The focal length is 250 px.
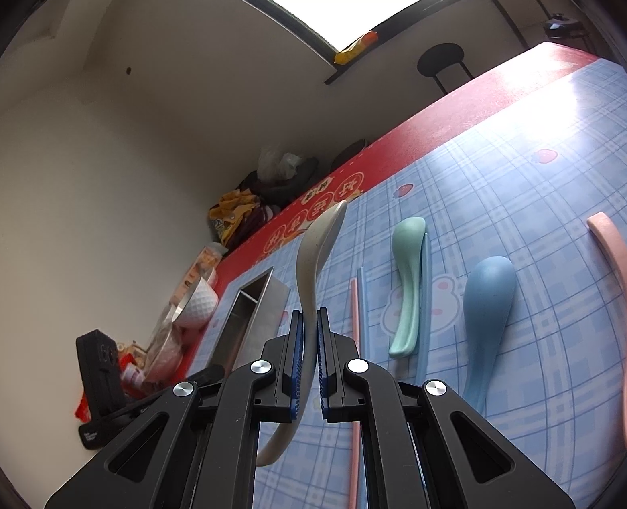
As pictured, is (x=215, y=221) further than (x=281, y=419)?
Yes

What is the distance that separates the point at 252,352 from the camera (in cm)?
25.0

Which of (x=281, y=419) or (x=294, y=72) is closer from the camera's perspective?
(x=281, y=419)

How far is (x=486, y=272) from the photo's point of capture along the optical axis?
131 millimetres

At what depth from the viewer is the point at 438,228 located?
202 millimetres

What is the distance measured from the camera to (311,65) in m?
0.922

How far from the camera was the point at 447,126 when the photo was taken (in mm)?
297

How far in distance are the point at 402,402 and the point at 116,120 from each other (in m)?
1.570

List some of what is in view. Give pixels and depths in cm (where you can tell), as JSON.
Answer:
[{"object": "pink spoon", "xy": [617, 247]}, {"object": "beige spoon", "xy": [316, 250], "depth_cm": 11.8}, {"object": "green spoon", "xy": [406, 274], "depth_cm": 18.7}, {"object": "blue spoon", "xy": [486, 314], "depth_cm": 11.0}]

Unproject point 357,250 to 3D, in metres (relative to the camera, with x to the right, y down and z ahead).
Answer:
(0.050, -0.004, 0.279)

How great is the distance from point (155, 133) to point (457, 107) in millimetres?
1408

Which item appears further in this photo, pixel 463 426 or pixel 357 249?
pixel 357 249

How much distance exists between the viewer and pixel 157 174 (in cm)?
100.0

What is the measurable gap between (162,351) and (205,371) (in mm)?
361

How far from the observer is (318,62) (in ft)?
2.973

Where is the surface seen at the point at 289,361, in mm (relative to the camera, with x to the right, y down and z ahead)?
(-8, 37, 80)

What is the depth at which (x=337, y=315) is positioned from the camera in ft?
0.764

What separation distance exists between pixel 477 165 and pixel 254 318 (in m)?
0.297
